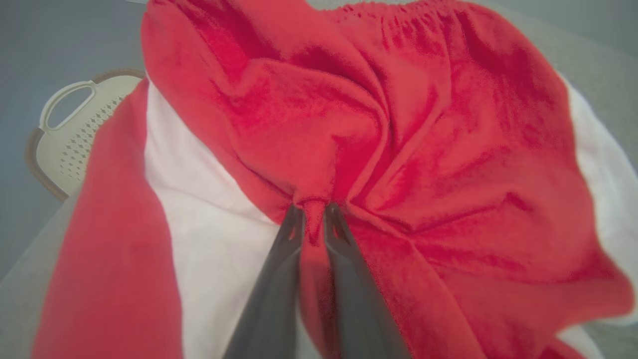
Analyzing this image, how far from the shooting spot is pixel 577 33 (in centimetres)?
13.5

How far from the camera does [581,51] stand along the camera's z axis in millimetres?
129

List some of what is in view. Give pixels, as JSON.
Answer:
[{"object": "red garment", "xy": [424, 150]}, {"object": "white perforated basket", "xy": [65, 134]}]
